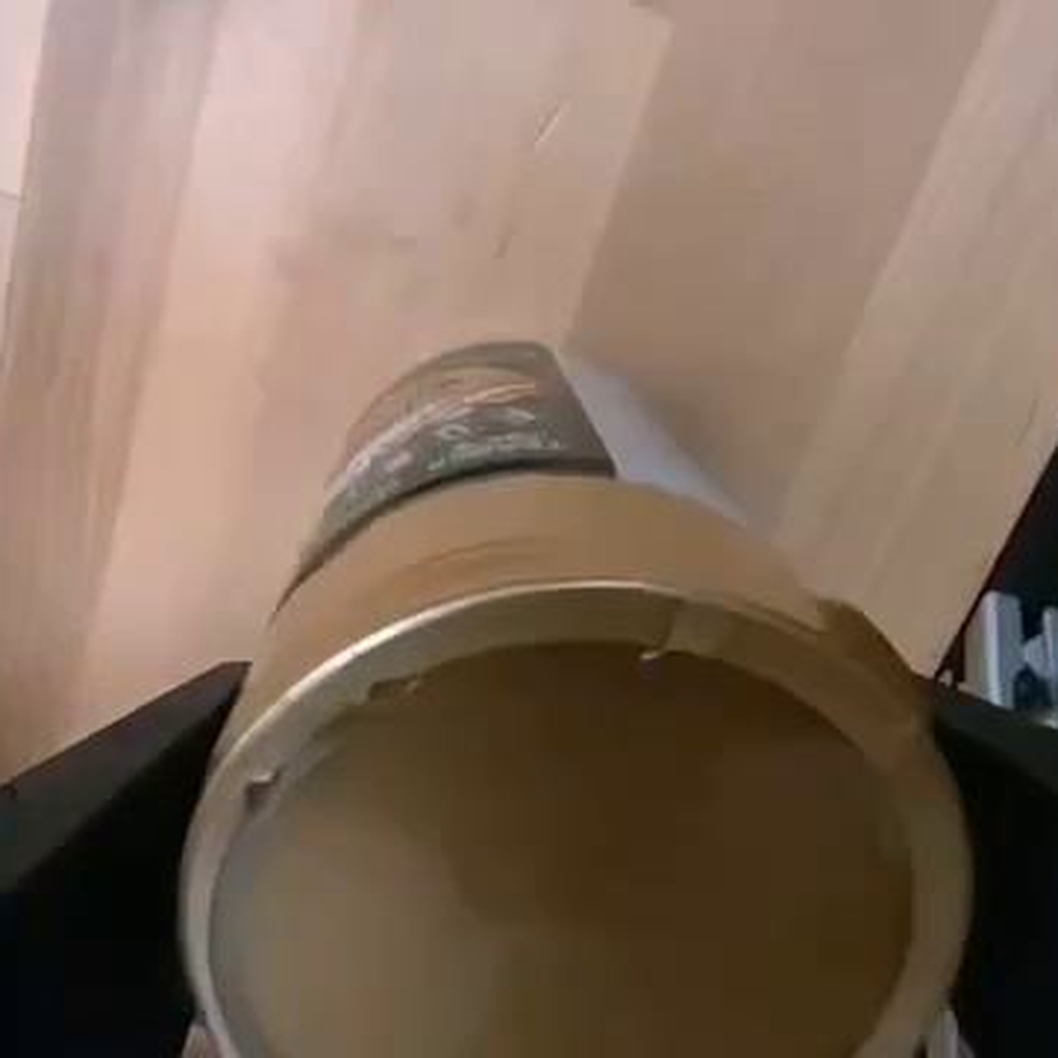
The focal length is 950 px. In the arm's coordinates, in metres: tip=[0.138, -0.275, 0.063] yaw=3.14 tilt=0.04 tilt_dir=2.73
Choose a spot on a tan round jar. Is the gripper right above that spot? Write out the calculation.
Tan round jar: at (574, 747)
Spot straight below the gripper: (535, 703)
Gap right in the image ≈ -0.003 m
Gap up in the image ≈ 0.018 m, ignoring height (the point only appears below the landing spot because of the viewpoint)
Image right, in the arm's axes = (cos(yaw), sin(yaw)) = (cos(3.14), sin(3.14)) = (-1.000, 0.002)
Image up, in the arm's axes = (-sin(yaw), cos(yaw)) = (-0.002, -1.000)
Move = gap right × image right + gap up × image up = -0.003 × (-1.000, 0.002) + 0.018 × (-0.002, -1.000) = (0.003, -0.018) m
New position = tip + move = (0.138, -0.275) + (0.003, -0.018) = (0.141, -0.293) m
Distance to move = √(0.003² + (-0.018)²) = 0.018 m
Lined up (within 0.02 m)? 0.018 < 0.02, so yes
